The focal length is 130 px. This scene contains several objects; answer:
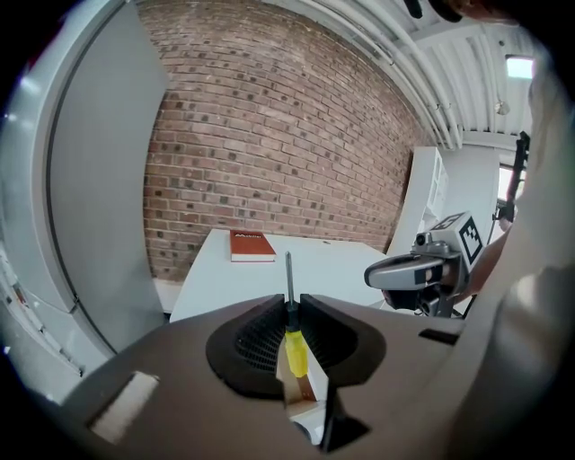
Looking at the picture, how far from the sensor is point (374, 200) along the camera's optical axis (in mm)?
1133

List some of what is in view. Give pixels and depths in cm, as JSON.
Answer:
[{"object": "screwdriver", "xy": [294, 348], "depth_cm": 10.5}]

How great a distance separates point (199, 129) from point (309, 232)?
92.1cm

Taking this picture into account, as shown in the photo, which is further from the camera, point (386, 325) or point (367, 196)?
point (367, 196)

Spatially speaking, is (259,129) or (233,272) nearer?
(233,272)

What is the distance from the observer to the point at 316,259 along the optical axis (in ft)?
2.140

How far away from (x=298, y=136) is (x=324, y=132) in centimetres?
19.7

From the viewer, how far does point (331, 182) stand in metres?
0.908

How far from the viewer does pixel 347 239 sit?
3.727 ft

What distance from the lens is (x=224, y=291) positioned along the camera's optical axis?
1.047 feet

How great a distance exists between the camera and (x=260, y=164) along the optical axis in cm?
70.9

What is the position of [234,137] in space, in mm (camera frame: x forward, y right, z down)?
(613, -290, -472)

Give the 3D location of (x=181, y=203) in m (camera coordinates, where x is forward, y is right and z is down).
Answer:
(0.611, -0.580, -0.127)

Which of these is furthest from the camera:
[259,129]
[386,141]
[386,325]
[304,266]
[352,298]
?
[386,141]

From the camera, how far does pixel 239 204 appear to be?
732mm

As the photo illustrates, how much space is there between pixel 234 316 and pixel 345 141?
1.116m

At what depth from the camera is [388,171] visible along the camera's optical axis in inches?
43.41

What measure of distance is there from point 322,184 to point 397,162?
3.356 feet
